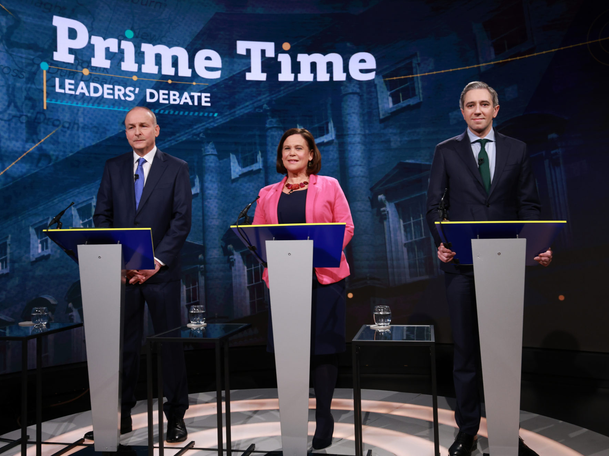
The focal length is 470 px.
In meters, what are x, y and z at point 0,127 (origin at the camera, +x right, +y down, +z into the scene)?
(-2.50, -0.83, 3.87)

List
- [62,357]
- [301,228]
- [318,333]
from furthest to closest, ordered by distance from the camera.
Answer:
1. [62,357]
2. [318,333]
3. [301,228]

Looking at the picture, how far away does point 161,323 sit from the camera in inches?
114

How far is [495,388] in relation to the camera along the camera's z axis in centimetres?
222

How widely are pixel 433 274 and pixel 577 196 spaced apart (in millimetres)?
1441

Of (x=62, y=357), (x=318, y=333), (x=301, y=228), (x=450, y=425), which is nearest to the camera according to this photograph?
(x=301, y=228)

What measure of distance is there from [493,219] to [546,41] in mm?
2793

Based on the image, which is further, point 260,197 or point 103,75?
point 103,75

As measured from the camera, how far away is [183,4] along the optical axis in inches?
182

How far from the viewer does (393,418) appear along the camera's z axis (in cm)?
327

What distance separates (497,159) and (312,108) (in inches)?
98.8

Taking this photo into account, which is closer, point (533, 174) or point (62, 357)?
point (533, 174)

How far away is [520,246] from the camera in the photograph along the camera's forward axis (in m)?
2.17

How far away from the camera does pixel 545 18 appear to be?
444 centimetres

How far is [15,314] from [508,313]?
12.3 ft

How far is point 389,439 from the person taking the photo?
2.89m

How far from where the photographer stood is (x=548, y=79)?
4.42 meters

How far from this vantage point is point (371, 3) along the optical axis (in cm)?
479

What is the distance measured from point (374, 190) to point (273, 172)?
102 cm

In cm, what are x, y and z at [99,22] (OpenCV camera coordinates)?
(-187, -187, 430)

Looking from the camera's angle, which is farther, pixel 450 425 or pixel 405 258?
pixel 405 258

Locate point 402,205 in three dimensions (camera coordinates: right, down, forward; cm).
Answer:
(97, -23, 468)

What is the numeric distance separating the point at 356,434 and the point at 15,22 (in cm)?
418
